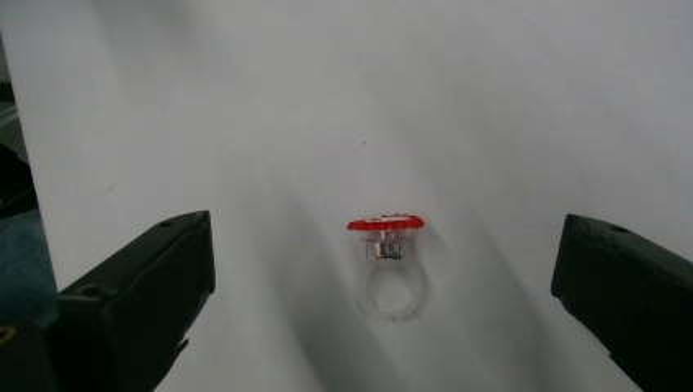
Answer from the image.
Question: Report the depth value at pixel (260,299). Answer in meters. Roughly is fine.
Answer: roughly 0.13 m

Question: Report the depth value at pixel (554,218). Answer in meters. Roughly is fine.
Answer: roughly 0.12 m

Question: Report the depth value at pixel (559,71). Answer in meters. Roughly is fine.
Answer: roughly 0.13 m

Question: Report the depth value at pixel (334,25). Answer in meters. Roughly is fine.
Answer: roughly 0.16 m

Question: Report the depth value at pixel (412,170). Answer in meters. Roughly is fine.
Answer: roughly 0.13 m

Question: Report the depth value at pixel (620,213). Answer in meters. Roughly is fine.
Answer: roughly 0.11 m

